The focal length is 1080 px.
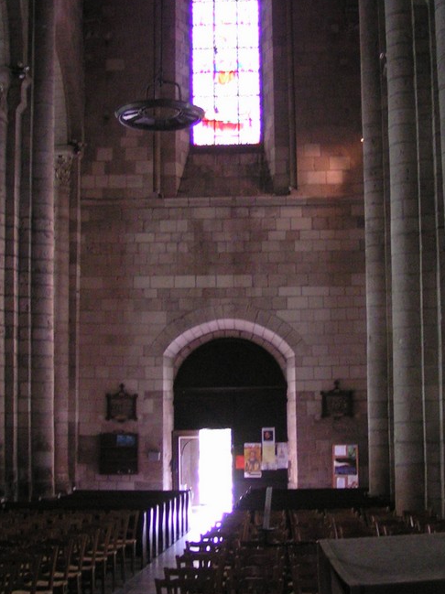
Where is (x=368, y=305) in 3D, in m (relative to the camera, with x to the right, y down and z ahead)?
(2.94, 0.17, 21.72)

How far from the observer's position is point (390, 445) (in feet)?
67.9

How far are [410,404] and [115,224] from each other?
12.4 metres

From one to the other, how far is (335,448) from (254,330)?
12.0 ft

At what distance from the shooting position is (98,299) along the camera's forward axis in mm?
27354

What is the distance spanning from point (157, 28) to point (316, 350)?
9.31 meters

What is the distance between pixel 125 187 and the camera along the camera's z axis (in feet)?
90.4

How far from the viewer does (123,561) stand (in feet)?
47.4

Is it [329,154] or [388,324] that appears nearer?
[388,324]

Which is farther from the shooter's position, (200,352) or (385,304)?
(200,352)

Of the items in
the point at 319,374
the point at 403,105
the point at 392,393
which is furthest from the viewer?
the point at 319,374

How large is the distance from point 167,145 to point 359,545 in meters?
24.3

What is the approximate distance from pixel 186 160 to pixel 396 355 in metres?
12.1

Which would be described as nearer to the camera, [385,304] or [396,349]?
[396,349]

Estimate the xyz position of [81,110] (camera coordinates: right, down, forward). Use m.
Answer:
(-3.62, -4.81, 27.73)

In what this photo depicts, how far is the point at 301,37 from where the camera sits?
90.6 feet

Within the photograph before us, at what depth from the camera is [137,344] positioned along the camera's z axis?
27190 millimetres

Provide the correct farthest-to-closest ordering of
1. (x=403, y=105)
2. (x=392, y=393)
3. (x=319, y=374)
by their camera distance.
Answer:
(x=319, y=374)
(x=392, y=393)
(x=403, y=105)

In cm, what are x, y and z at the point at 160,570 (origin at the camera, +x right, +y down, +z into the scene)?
(-89, 397, 1586)

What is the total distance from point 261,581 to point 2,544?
4.10 meters

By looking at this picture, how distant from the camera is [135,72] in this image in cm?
2789

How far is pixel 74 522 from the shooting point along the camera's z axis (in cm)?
1394

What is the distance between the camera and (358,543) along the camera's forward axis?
3.78 meters
